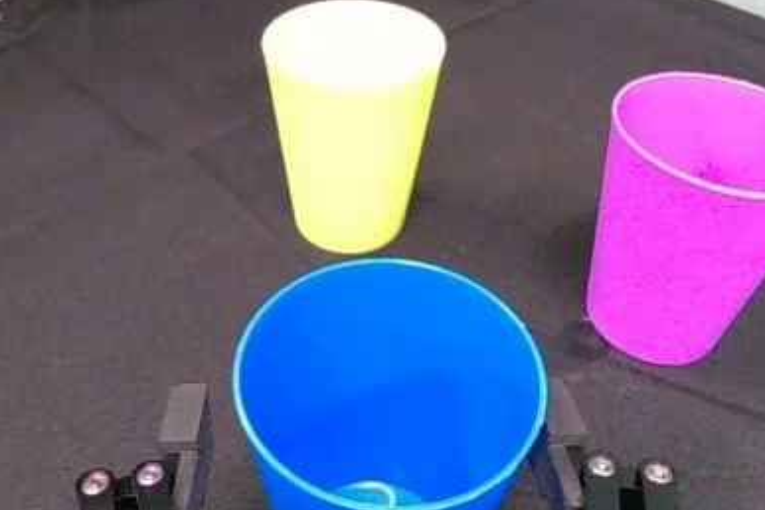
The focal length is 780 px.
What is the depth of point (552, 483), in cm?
15.4
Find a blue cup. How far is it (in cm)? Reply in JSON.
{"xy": [392, 384], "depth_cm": 20.6}
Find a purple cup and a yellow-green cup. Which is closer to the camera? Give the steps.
Purple cup: pixel (720, 167), depth ≈ 26.5 cm
Yellow-green cup: pixel (352, 62), depth ≈ 29.4 cm
Depths: 26.5 < 29.4
Closer to the camera: purple cup
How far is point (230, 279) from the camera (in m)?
0.294
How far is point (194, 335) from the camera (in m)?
0.273
